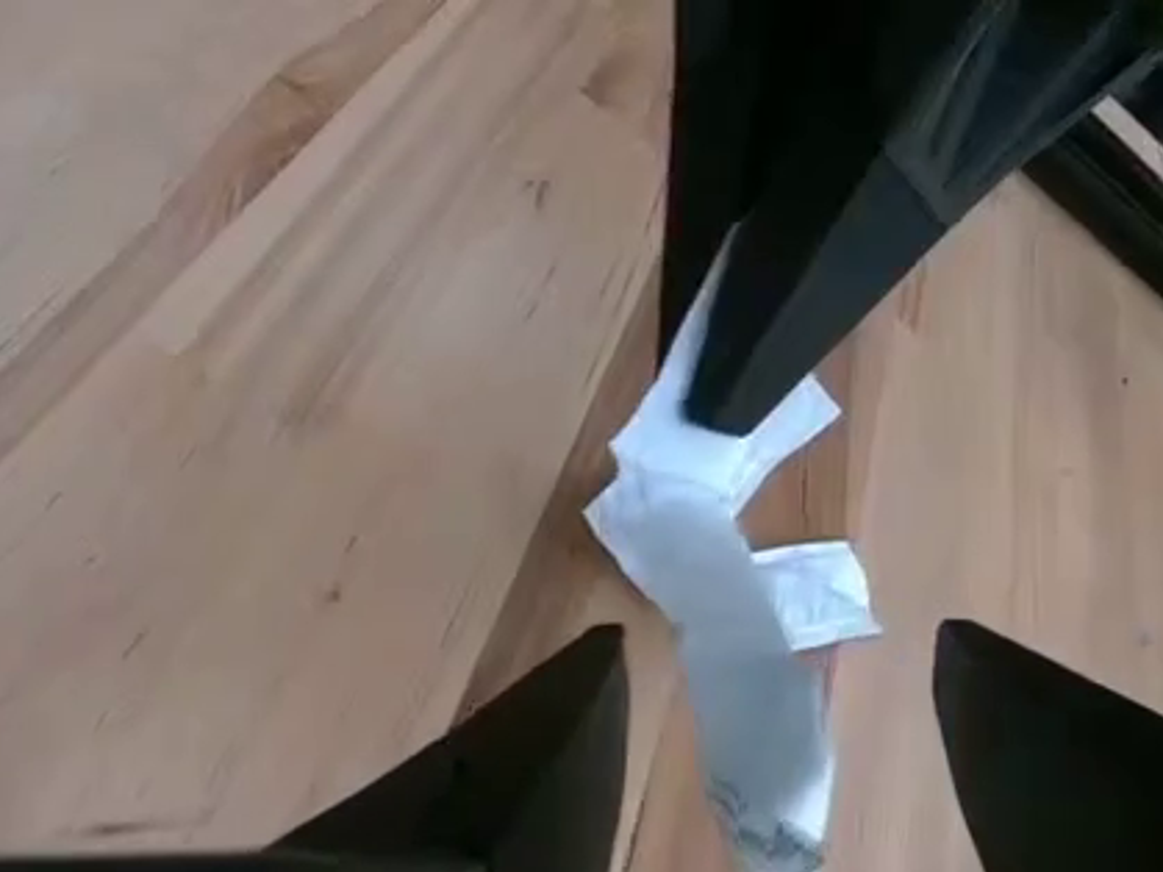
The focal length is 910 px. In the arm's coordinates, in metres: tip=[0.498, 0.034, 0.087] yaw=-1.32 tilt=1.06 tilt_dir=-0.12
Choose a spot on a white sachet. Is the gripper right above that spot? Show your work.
White sachet: at (700, 470)
Where the gripper would land: (800, 654)
Error right in the picture ≈ -0.015 m
Error up in the picture ≈ 0.020 m
Picture right, in the arm's axes = (cos(yaw), sin(yaw)) = (cos(-1.32), sin(-1.32)) = (0.248, -0.969)
Picture up, in the arm's axes = (-sin(yaw), cos(yaw)) = (0.969, 0.248)
Move = error right × picture right + error up × picture up = -0.015 × (0.248, -0.969) + 0.020 × (0.969, 0.248) = (0.016, 0.019) m
Target = tip + move = (0.498, 0.034) + (0.016, 0.019) = (0.514, 0.053) m
Length of the move = √(0.016² + 0.019²) = 0.025 m
Lined up (within 0.02 m)? 0.025 ≥ 0.02, so no
